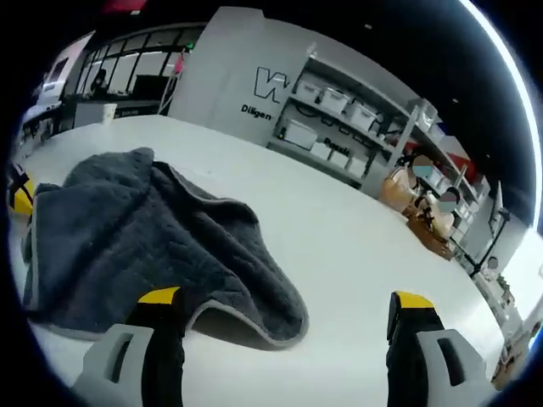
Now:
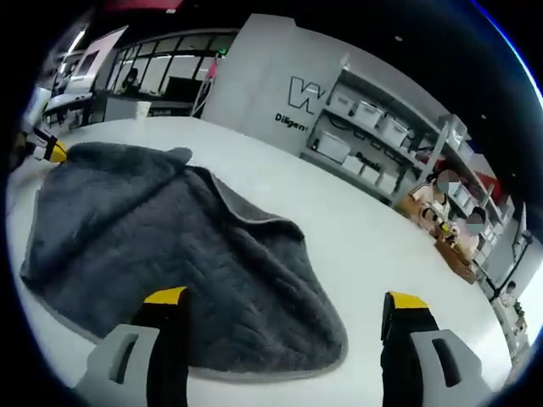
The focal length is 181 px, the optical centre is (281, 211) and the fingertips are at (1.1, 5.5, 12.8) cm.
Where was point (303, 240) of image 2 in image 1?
[258, 224]
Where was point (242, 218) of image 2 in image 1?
[199, 198]
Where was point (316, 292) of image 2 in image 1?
[273, 270]
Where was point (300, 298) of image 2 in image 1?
[257, 273]
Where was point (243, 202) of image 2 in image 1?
[201, 189]
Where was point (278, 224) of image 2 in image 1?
[234, 207]
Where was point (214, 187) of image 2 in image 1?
[174, 179]
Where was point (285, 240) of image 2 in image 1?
[240, 225]
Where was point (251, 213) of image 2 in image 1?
[208, 199]
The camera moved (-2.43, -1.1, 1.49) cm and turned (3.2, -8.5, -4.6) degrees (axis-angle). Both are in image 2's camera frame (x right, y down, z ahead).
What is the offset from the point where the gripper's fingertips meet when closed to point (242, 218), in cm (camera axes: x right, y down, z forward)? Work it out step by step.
Match in image 1: (199, 198)
Lens distortion: too large to triangulate
Estimated depth ≈ 21.3 cm
Right of the camera = (x - centre x) × depth / focal length = (242 - 281) × 21.3 / 181 = -4.6 cm
Down from the camera = (y - centre y) × depth / focal length = (218 - 211) × 21.3 / 181 = 0.8 cm
Offset = (right, down, depth) - fingertips = (-4.6, 0.8, 21.3) - (1.1, 5.5, 12.8) = (-5.7, -4.7, 8.5) cm
Between the fingers? no
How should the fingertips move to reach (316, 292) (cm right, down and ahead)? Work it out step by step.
Match in image 1: (273, 270)
Lens distortion: too large to triangulate
Estimated depth ≈ 18.8 cm
Right of the camera ≈ 4.0 cm
Down from the camera ≈ 9.2 cm
Offset = (right, down, depth) - fingertips = (4.0, 9.2, 18.8) - (1.1, 5.5, 12.8) = (2.9, 3.7, 6.0) cm
Between the fingers? no
